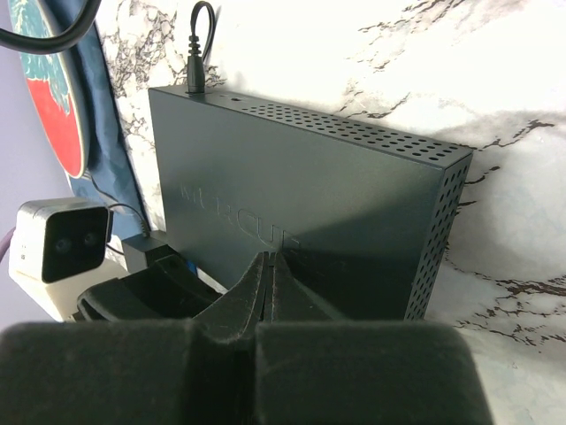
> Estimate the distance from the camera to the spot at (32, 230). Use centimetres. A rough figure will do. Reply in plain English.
Along the camera's viewing axis, the spot at (32, 230) is 19 cm out.
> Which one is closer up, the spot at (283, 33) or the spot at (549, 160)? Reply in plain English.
In the depth comparison of the spot at (283, 33) and the spot at (549, 160), the closer one is the spot at (549, 160).
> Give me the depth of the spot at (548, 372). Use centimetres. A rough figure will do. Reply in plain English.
The picture puts the spot at (548, 372) at a depth of 11 cm.
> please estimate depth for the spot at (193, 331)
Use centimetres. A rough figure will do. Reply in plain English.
The spot at (193, 331) lies at roughly 4 cm from the camera.
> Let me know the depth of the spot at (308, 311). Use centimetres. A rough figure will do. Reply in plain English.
Looking through the camera, the spot at (308, 311) is about 8 cm away.
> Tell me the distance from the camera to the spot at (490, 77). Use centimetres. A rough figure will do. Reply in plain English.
In camera coordinates, the spot at (490, 77) has a depth of 10 cm.
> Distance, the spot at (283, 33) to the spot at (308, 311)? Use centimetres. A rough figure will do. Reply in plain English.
The direct distance between the spot at (283, 33) and the spot at (308, 311) works out to 12 cm.
